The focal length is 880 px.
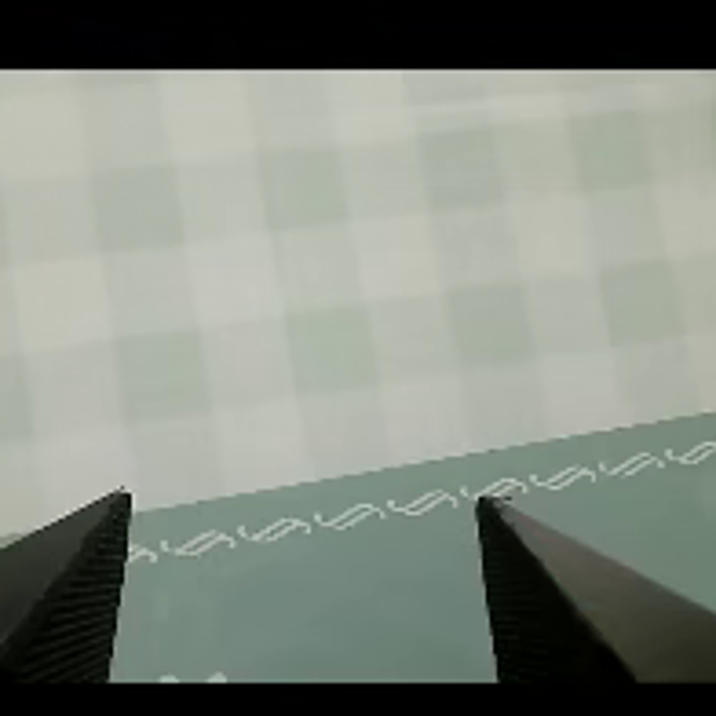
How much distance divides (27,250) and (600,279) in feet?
0.886

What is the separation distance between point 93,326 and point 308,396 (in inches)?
3.99

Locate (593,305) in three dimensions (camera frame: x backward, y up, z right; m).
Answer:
(-0.433, 0.026, 0.114)

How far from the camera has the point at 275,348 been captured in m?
0.400

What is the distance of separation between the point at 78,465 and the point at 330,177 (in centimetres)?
17.6

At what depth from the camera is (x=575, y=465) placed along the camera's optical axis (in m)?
0.420

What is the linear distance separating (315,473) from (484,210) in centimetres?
15.1

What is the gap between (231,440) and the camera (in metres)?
0.390

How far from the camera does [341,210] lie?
41.6 cm

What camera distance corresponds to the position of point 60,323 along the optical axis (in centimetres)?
38.4

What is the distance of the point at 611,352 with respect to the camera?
0.431 m

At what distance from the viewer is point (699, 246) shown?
448 mm

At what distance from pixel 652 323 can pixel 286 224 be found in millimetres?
185

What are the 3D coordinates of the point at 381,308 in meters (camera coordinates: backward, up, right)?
(-0.413, 0.023, 0.011)

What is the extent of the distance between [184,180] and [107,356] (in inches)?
3.49

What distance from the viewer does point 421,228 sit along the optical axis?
422 mm

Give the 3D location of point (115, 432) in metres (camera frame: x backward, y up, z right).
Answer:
(-0.381, -0.033, -0.107)

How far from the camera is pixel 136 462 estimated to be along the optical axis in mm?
381
